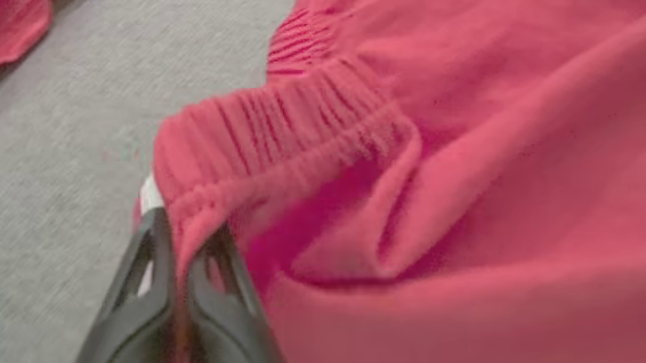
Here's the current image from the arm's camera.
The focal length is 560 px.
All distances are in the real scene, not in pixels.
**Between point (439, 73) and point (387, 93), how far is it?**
My estimate is 1.5 cm.

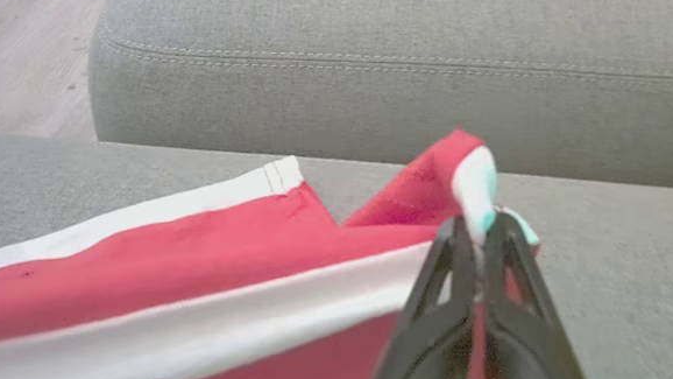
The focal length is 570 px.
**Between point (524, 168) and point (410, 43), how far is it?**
My estimate is 12.1 cm.

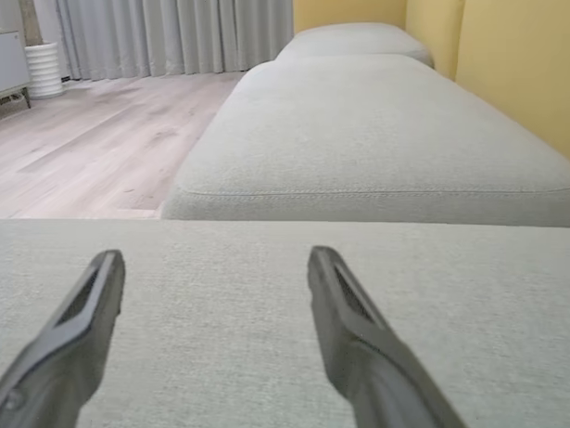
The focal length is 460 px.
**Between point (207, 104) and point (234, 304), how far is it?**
My estimate is 245.9 cm.

